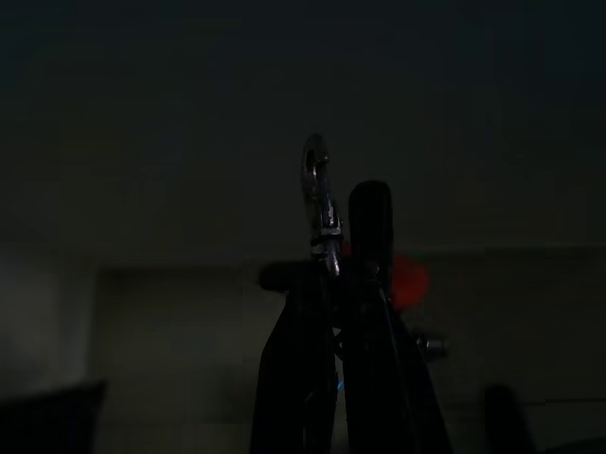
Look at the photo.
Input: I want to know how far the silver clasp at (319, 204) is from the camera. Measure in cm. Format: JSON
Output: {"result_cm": 11.7}
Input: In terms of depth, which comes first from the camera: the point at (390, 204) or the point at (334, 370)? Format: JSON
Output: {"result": "point at (334, 370)"}
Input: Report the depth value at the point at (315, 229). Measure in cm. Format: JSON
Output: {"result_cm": 11.5}
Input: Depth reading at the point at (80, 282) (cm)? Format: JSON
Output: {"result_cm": 76.9}
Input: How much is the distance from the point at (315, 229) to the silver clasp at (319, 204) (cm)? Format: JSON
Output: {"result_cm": 0.8}
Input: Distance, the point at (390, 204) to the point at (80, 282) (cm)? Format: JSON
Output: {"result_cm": 81.7}
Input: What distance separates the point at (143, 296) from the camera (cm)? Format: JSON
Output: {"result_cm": 83.9}
